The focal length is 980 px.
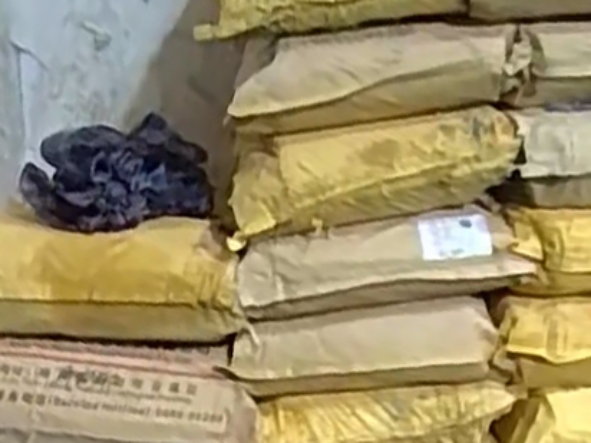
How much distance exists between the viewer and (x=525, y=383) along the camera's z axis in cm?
142.8

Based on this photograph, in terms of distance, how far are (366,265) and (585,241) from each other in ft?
1.039

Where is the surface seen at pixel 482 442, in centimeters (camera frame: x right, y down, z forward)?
(28.3, 33.4, 146.4)

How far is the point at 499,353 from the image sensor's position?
55.74 inches

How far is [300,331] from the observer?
139.6 cm

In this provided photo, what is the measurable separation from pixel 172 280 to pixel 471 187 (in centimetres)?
43.5

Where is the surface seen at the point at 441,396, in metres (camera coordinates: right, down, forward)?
(0.214, 0.257, 1.429)

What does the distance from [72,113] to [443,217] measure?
0.688 meters

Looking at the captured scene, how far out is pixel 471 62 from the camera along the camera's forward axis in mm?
1357

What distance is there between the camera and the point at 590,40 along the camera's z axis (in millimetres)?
1346

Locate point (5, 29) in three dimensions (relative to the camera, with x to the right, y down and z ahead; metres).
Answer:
(-0.474, -0.314, 1.636)

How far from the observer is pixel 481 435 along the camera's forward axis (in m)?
1.450

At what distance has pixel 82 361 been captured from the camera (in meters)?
1.399

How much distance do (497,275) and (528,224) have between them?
8.9 centimetres

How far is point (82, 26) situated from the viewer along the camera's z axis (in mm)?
1731

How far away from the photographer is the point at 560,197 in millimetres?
1365

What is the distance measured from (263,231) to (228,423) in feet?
0.953

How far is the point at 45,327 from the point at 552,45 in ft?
2.652
